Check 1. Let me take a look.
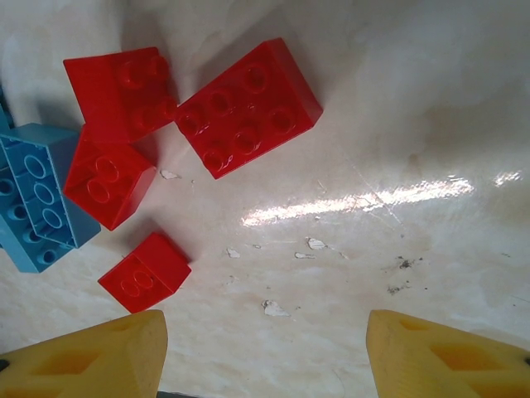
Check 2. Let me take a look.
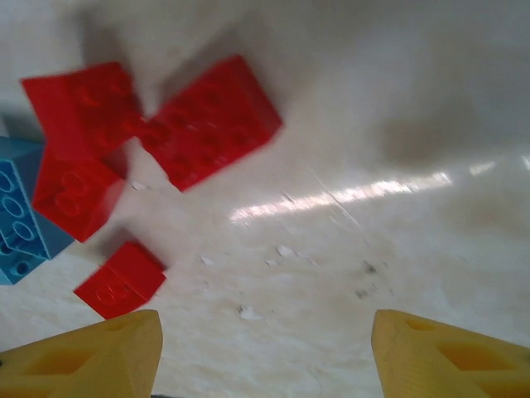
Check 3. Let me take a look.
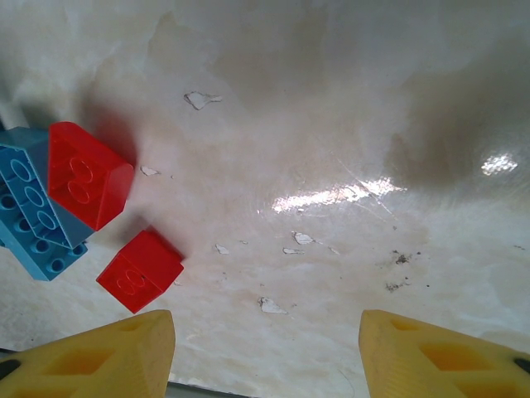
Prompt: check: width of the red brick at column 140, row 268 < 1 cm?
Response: no

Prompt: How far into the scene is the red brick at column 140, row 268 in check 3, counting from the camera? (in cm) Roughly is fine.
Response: The camera is 17 cm from the red brick at column 140, row 268 in check 3.

